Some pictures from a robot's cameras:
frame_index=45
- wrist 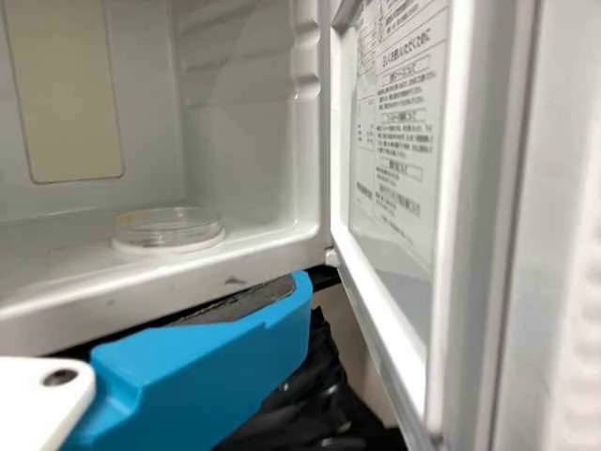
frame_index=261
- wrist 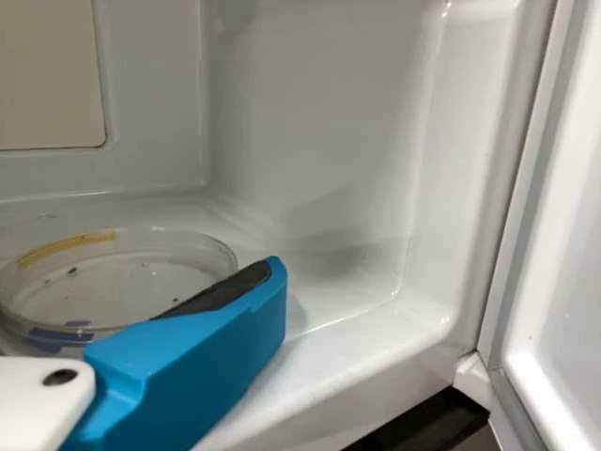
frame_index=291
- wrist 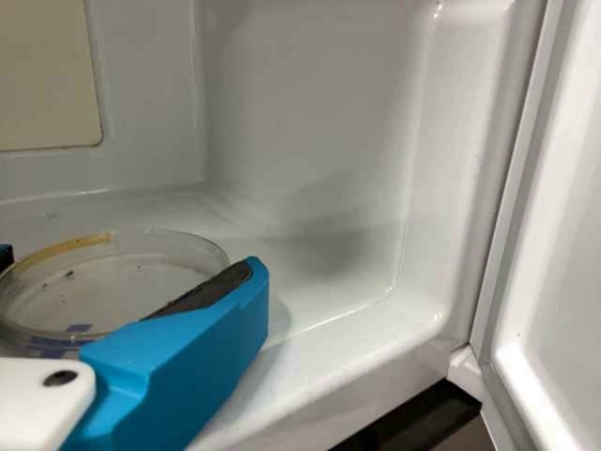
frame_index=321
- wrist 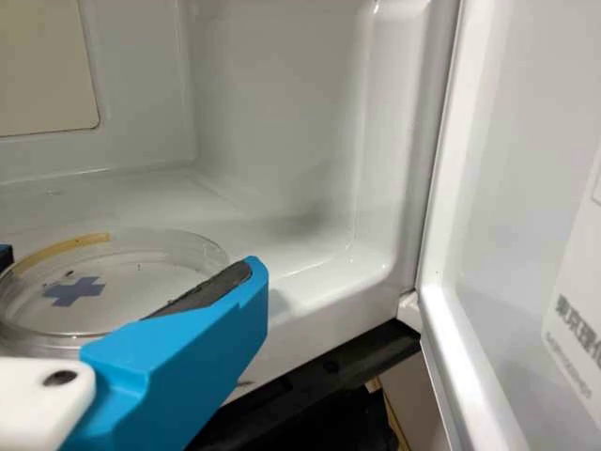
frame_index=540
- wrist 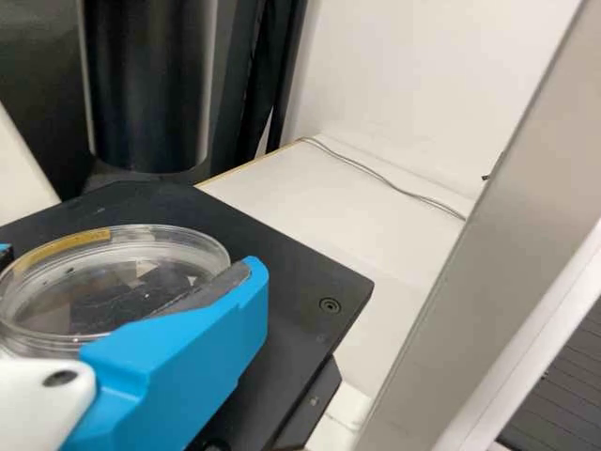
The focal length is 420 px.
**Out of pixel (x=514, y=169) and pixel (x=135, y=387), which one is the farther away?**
pixel (x=514, y=169)

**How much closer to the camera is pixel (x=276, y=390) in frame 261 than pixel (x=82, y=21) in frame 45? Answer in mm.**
293 millimeters

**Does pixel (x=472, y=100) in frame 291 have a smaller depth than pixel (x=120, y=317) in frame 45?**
yes

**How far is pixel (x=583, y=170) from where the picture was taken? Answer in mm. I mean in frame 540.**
around 90 millimeters

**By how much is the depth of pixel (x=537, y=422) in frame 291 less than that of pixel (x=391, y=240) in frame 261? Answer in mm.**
59 millimeters

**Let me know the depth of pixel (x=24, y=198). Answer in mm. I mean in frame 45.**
around 426 millimeters

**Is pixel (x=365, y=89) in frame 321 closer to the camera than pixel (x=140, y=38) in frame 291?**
yes

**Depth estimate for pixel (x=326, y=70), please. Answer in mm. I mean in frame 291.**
around 196 millimeters

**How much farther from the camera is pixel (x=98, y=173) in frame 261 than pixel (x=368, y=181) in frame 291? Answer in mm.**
99 millimeters

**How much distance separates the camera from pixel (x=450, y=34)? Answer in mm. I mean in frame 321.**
around 168 millimeters

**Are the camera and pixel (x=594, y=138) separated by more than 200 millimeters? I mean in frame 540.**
no

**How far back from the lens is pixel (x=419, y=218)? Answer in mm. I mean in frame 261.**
around 167 millimeters

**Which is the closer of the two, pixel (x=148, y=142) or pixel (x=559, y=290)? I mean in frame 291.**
pixel (x=559, y=290)

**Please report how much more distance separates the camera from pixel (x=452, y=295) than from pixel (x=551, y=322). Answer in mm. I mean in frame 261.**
around 29 millimeters

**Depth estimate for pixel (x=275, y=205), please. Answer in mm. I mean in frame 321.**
around 279 millimeters

